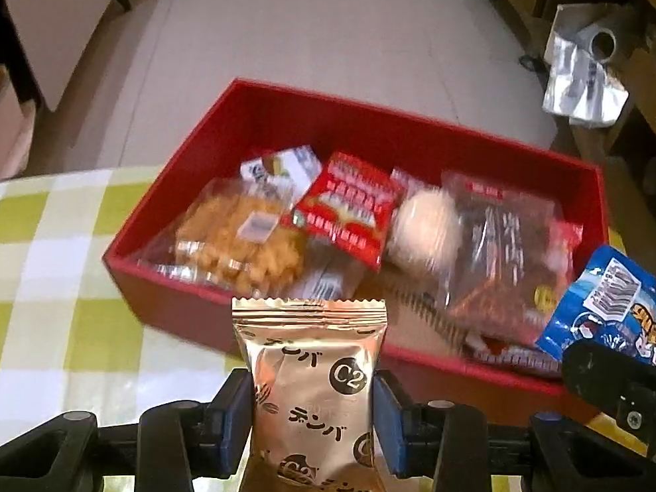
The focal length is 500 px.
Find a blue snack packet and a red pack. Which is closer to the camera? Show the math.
Blue snack packet: at (613, 304), depth ≈ 15.3 cm
Red pack: at (348, 205), depth ≈ 31.2 cm
Depths: 15.3 < 31.2
Closer to the camera: blue snack packet
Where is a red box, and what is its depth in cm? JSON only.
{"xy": [256, 119], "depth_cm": 38.0}
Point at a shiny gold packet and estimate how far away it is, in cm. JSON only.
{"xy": [311, 355], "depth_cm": 15.3}
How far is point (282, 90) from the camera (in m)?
0.353
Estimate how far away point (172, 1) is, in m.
1.097
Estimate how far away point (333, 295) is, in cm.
29.4
